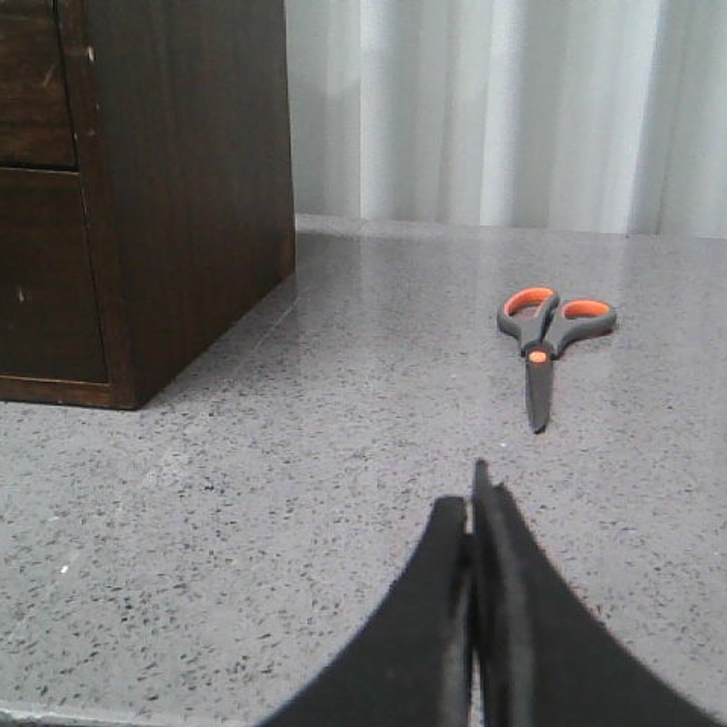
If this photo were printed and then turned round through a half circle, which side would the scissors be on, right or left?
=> left
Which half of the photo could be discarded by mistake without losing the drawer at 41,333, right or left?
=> right
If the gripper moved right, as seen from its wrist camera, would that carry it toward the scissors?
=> yes
